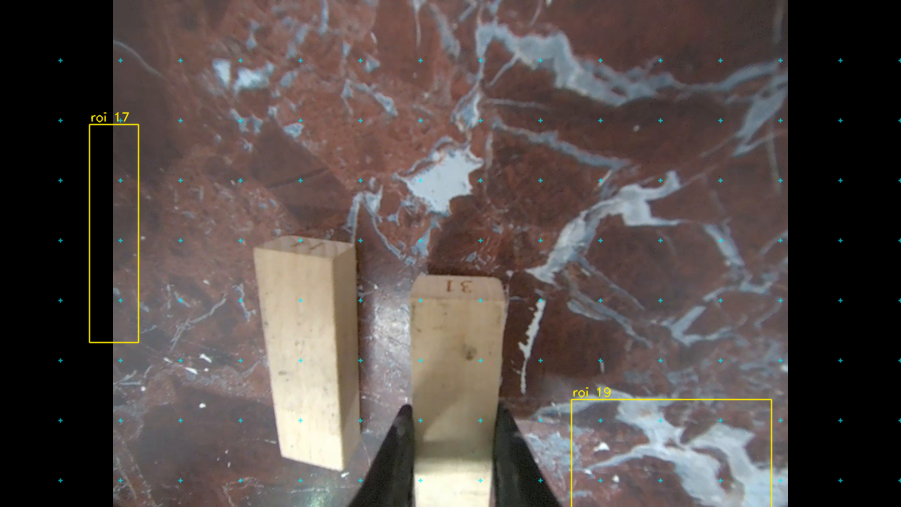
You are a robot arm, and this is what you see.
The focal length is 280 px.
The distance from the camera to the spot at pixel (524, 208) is 8.0 cm.
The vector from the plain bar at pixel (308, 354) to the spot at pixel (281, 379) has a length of 1.5 cm.
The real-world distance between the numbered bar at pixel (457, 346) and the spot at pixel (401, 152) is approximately 5.3 cm.
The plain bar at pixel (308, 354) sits 8.8 cm from the camera.
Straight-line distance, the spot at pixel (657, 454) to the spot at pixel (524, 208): 9.0 cm.
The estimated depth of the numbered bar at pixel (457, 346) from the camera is 7.6 cm.
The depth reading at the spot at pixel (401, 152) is 8.2 cm.
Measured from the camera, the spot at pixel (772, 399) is 8.3 cm away.
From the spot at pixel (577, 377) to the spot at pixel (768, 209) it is 6.5 cm.
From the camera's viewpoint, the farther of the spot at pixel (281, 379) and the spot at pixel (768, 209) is the spot at pixel (281, 379).
